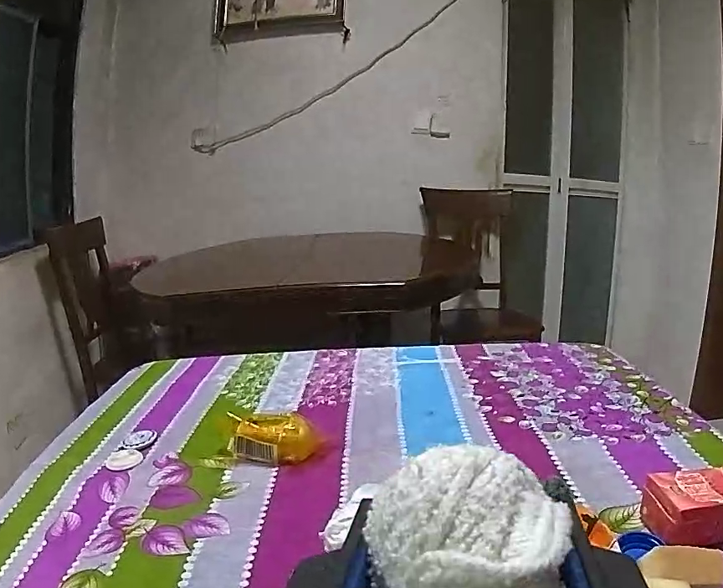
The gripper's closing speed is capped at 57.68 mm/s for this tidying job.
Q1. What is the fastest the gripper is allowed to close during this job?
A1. The gripper may close at no more than 57.68 mm/s.

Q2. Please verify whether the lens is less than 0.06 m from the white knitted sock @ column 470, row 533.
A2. no

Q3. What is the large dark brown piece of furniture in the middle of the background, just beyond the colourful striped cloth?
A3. Table

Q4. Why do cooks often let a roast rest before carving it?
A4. Resting helps the meat hold on to its juices when it is cut.

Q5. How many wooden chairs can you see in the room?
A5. Two chairs

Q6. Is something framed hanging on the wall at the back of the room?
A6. Yes, part of a framed picture is visible at the top of the wall.

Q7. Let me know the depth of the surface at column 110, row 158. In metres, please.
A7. 2.17 m

